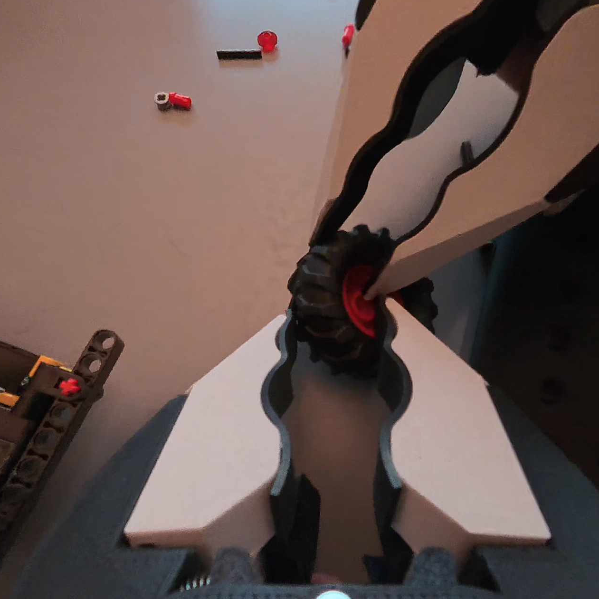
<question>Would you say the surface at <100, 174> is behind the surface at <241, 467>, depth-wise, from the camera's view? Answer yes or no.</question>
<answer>yes</answer>
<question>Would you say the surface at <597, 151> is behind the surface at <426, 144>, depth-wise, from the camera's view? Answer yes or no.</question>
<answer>no</answer>
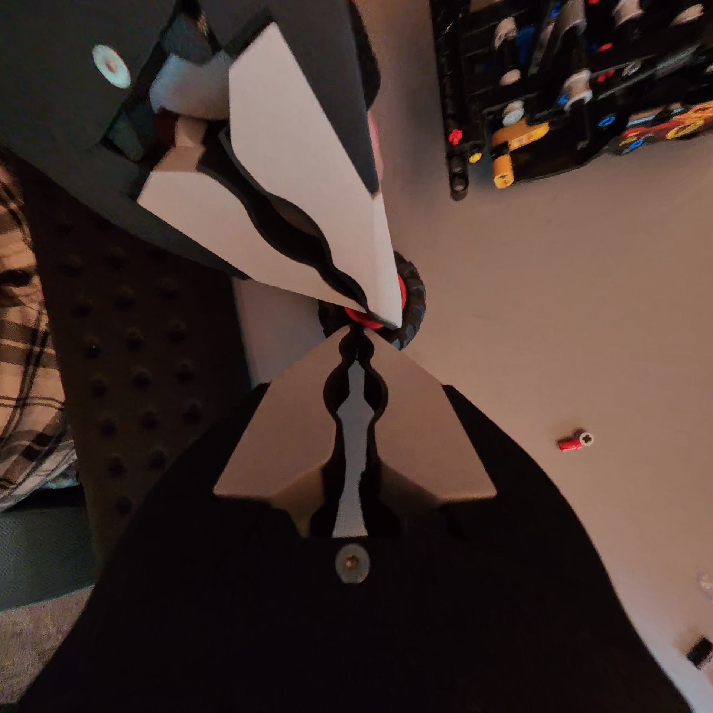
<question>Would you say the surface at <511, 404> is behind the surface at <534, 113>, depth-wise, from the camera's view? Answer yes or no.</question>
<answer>yes</answer>
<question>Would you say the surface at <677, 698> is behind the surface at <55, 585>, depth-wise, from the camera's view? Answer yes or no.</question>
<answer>no</answer>
